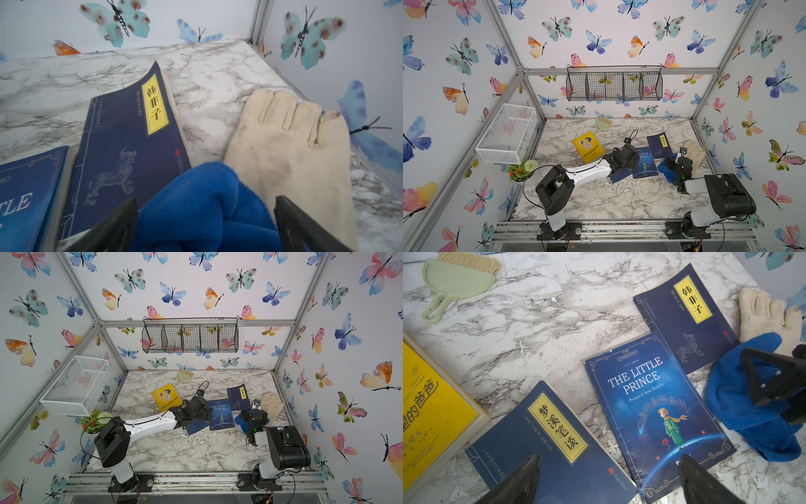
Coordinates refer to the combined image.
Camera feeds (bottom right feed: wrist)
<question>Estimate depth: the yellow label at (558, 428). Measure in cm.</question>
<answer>Roughly 18.1 cm.</answer>
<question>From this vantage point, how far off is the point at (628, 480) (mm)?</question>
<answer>Roughly 171 mm.</answer>
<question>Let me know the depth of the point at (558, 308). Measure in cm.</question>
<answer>Roughly 26.9 cm.</answer>
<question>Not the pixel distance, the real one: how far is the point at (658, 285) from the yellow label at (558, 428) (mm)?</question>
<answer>Roughly 344 mm.</answer>
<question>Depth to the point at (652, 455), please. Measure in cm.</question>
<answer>Roughly 19.5 cm.</answer>
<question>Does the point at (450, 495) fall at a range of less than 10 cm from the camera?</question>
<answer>No.</answer>
